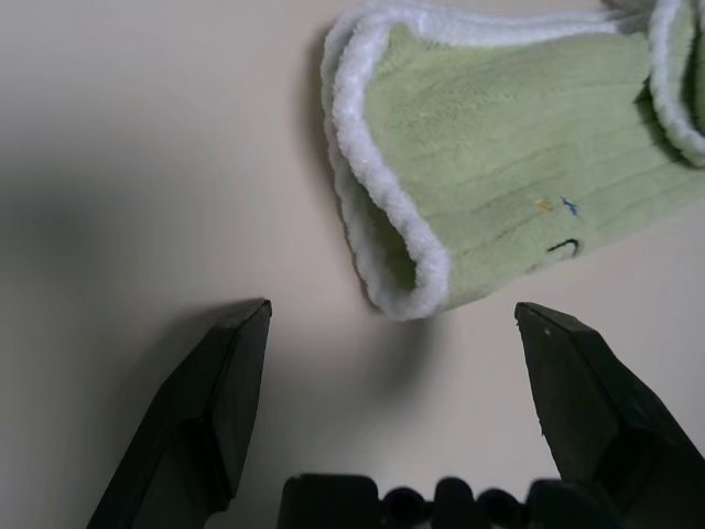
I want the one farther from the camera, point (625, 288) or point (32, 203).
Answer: Point (625, 288).
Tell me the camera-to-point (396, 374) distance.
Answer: 15.2 cm.
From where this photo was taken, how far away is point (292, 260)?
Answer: 14.1 cm.
